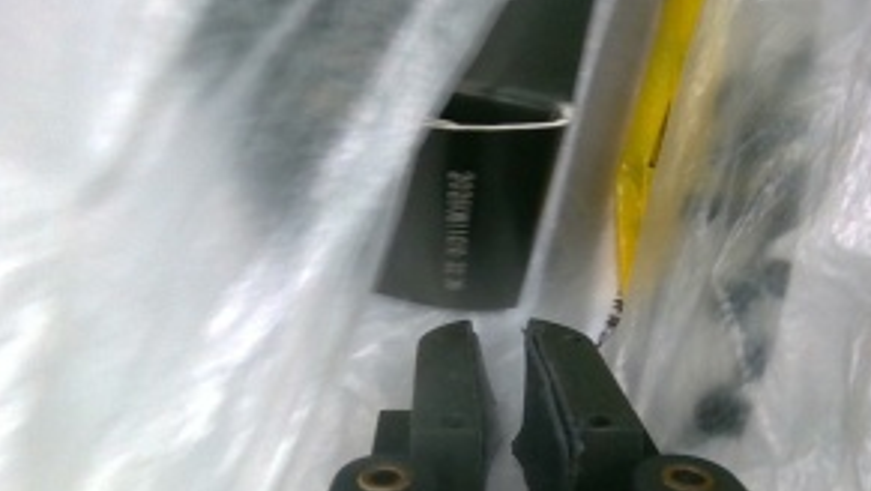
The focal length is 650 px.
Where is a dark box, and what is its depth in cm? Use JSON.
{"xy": [477, 202], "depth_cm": 12.2}
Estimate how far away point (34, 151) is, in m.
0.131
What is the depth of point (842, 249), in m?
0.123
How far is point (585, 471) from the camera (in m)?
0.076
